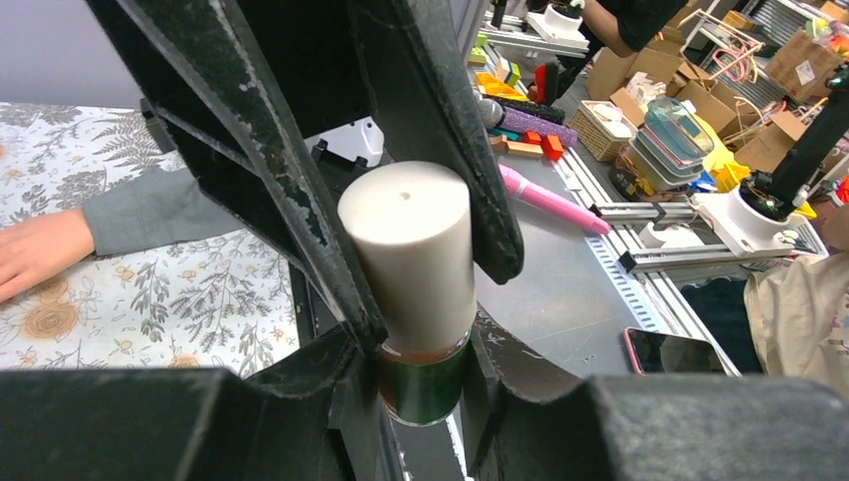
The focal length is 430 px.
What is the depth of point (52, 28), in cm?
57.2
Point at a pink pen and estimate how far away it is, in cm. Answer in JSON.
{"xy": [523, 189], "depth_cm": 72.3}
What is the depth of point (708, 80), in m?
3.057
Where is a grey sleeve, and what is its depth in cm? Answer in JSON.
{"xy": [154, 212], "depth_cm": 50.8}
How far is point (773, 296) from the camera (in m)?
0.786
